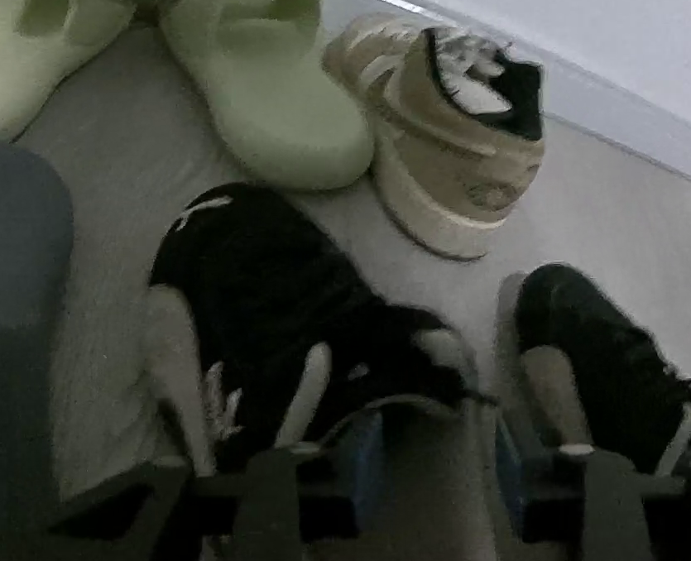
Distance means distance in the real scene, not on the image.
The vector from the point at (211, 362) to the point at (261, 127) has a length of 18.3 centimeters.
The point at (511, 128) and the point at (502, 114) sit about 1.3 centimeters from each other.
The camera sees the point at (511, 128) at a depth of 34.3 centimeters.
From the viewpoint of this photo, the point at (224, 45) is 38.4 centimeters away.
In terms of distance to the camera, between the point at (502, 114) and the point at (211, 362) the larger belongs to the point at (502, 114).
